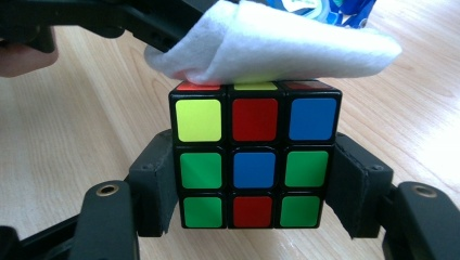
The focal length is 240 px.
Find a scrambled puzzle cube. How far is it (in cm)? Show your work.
Location: (254, 130)
Opposite edges: (174, 154), (332, 154)
Size in pixels = 332 - 174 = 158 px
Physical size ≈ 5.3 cm
Distance from the camera = focal length · physical size / size in pixels = 240 · 5.3 / 158 = 8.1 cm
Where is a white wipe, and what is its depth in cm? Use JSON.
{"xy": [251, 42], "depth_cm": 6.3}
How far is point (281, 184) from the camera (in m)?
0.082
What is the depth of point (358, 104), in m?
0.203
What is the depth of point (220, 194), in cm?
8.3
